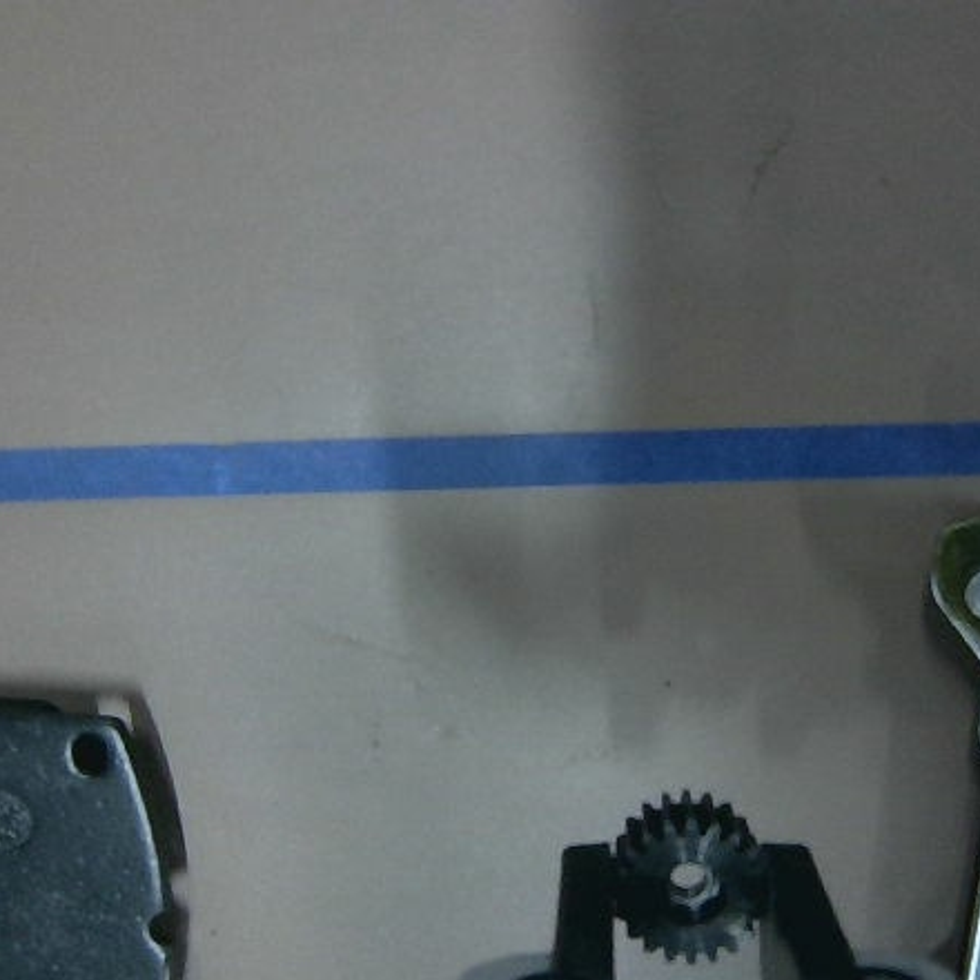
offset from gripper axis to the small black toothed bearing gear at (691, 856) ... Right: 0.1 cm; up: 0.9 cm
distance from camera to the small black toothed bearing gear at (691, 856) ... 15.7 cm
